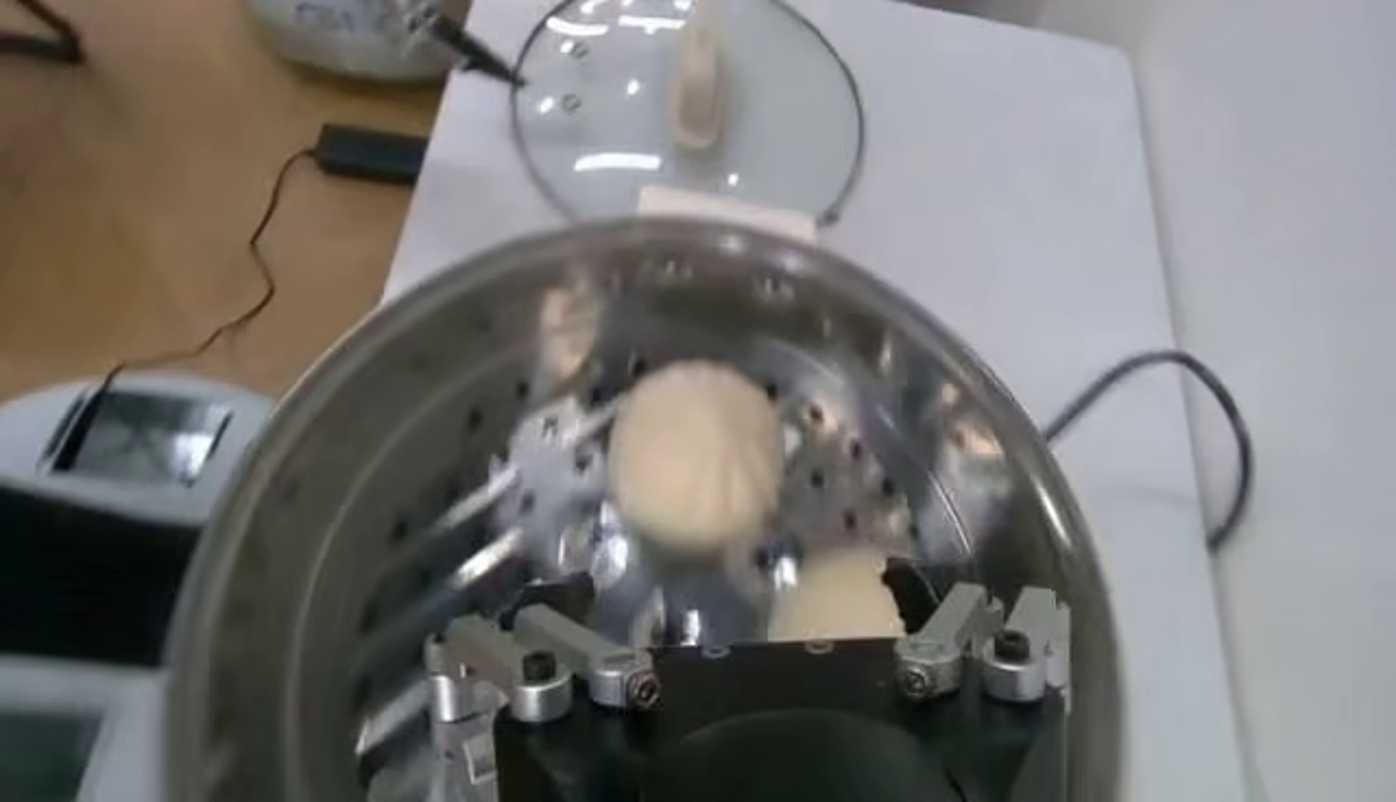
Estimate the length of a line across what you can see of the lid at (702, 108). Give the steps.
Real span ≈ 27.3 cm
Edge pixels: (513, 104), (862, 113)
Span in pixels = √((862 - 513)² + (113 - 104)²) = 349 px
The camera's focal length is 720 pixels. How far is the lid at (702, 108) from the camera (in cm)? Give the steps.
Depth = focal length · real span / span in pixels = 720 · 27.3 / 349 = 56.3 cm
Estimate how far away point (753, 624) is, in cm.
28.6
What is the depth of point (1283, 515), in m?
0.434
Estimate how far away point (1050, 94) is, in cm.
60.7
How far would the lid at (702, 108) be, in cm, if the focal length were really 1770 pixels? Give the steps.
Depth = focal length · real span / span in pixels = 1770 · 27.3 / 349 = 138.5 cm
